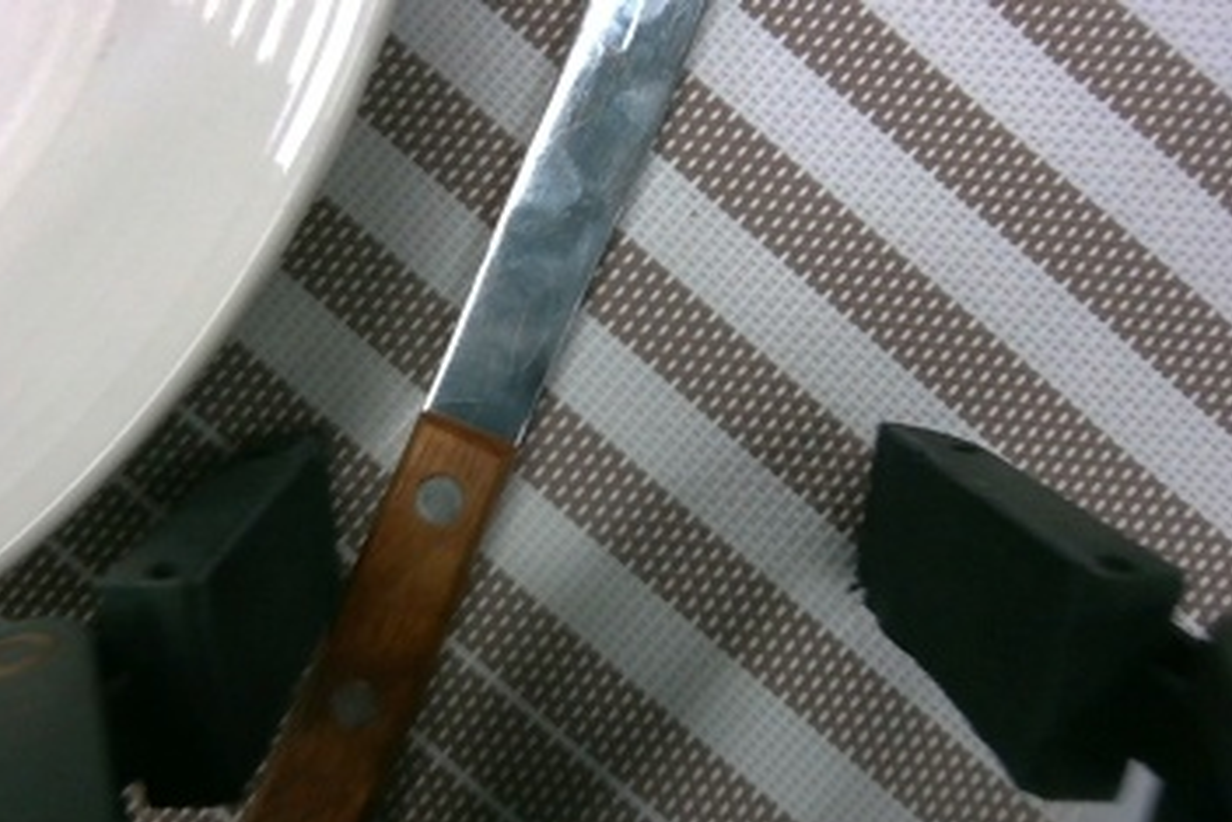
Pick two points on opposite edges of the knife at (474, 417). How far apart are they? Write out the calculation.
Actual size ≈ 1.5 cm
Opposite edges: (427, 397), (520, 437)
Size in the image = √((520 - 427)² + (437 - 397)²) = 101 px
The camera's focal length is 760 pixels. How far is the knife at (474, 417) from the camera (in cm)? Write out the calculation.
Distance = focal length · actual size / size in the image = 760 · 1.5 / 101 = 11.3 cm
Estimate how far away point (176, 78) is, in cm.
9.0
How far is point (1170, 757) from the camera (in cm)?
6.2
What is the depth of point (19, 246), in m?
0.095
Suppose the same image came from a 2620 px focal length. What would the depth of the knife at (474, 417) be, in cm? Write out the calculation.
Distance = focal length · actual size / size in the image = 2620 · 1.5 / 101 = 38.9 cm
